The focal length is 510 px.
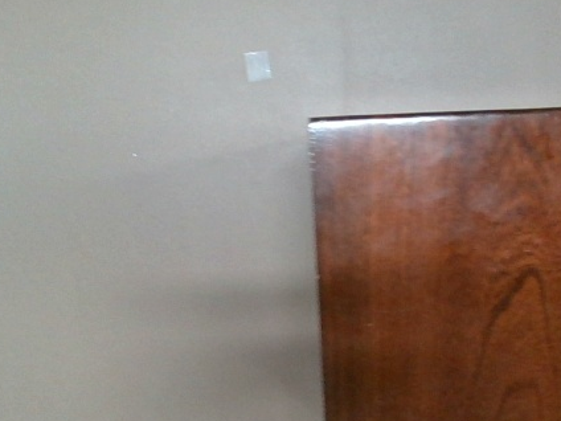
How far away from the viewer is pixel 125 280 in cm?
60.2

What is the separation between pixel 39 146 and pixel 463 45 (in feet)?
1.566

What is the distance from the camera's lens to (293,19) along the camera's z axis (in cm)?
56.3

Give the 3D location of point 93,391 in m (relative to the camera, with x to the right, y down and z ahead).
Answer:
(-0.223, 0.217, 0.617)

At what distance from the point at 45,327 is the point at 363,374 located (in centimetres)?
41.5

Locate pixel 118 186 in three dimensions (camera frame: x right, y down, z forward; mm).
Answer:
(-180, -26, 594)

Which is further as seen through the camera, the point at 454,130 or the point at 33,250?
the point at 33,250

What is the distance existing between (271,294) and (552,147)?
0.344 metres

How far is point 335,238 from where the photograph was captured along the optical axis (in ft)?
1.203

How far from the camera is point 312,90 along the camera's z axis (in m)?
0.567

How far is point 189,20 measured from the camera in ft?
1.877

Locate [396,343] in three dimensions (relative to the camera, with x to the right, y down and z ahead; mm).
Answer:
(86, 99, 369)

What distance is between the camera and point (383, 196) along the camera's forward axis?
1.185 ft

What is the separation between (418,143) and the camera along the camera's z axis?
1.168 ft

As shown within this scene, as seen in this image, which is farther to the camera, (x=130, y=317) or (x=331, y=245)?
(x=130, y=317)

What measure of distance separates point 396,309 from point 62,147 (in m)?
0.421

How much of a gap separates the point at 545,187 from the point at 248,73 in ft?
1.111

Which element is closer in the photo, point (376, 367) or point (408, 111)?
point (376, 367)

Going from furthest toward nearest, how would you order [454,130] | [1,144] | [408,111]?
1. [1,144]
2. [408,111]
3. [454,130]

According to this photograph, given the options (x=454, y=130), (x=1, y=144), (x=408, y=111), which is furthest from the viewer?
(x=1, y=144)

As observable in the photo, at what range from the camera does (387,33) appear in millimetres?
556

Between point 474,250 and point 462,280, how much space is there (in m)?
0.023

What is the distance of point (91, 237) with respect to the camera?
601 millimetres
